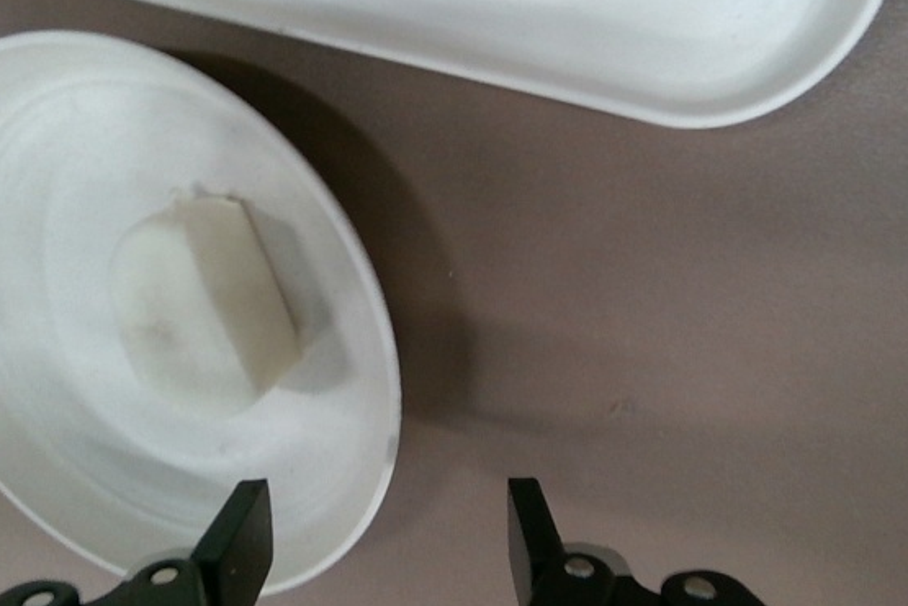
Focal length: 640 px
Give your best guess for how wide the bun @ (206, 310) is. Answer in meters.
Looks like 0.048 m.
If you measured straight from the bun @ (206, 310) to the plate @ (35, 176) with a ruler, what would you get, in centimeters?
It's about 9.4 cm.
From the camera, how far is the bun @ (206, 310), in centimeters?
Its depth is about 18.2 cm.
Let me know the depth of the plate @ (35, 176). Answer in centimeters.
Approximately 21.9 cm.
